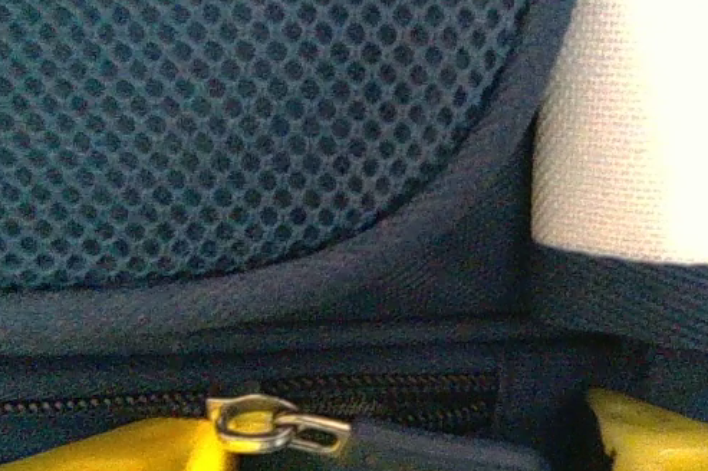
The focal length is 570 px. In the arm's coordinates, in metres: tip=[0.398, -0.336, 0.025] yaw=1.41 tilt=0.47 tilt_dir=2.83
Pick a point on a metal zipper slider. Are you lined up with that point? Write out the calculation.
Metal zipper slider: pixel (391, 461)
Where the gripper would land: (405, 421)
Error right in the image ≈ -0.003 m
Error up in the image ≈ 0.001 m
Image right, in the arm's axes = (cos(yaw), sin(yaw)) = (cos(1.41), sin(1.41)) = (0.160, 0.987)
Image up, in the arm's axes = (-sin(yaw), cos(yaw)) = (-0.987, 0.160)
Move = error right * image right + error up * image up = -0.003 * (0.160, 0.987) + 0.001 * (-0.987, 0.160) = (-0.001, -0.003) m
Goal = tip + move = (0.398, -0.336) + (-0.001, -0.003) = (0.397, -0.339) m
Length of the move = sqrt((-0.001)^2 + (-0.003)^2) = 0.003 m
Lined up (within 0.02 m)? 0.003 < 0.02, so yes
